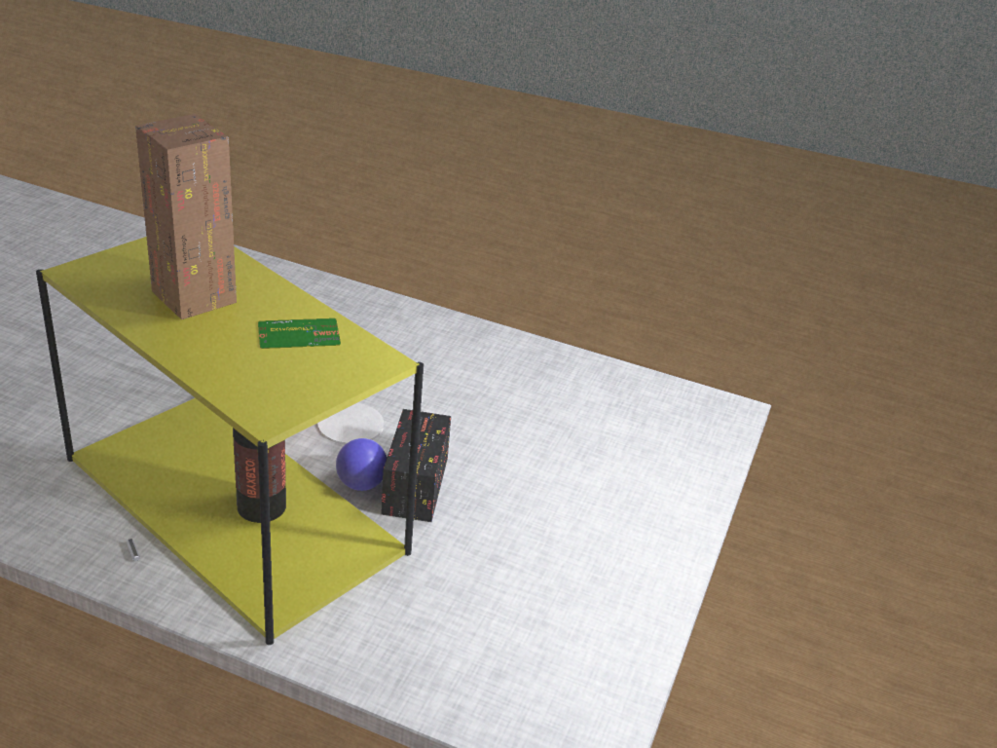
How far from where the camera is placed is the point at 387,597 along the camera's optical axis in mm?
1279

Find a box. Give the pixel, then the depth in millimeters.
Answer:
(426,467), 1360 millimeters

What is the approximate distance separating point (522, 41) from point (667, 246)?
1.425m

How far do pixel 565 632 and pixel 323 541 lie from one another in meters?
0.309

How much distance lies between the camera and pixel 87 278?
126.2cm

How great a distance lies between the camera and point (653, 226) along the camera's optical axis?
383.4cm

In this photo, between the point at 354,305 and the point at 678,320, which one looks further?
the point at 678,320

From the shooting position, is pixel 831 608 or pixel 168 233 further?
pixel 831 608

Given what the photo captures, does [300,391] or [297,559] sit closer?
[300,391]

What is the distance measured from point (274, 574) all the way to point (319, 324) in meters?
0.297

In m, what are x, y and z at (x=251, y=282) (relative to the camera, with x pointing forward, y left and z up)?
(1.286, 0.287, 0.106)

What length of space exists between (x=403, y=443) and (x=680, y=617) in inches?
15.70

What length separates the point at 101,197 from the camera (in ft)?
11.920

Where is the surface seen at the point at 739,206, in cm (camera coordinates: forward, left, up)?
(402.8, -87.7, 60.8)

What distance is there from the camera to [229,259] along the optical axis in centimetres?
121.1

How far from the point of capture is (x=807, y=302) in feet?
11.473

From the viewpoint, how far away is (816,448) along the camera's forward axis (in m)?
2.871

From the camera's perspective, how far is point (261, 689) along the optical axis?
82.23 inches

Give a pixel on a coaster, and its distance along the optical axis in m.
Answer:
[352, 425], 1.529 m
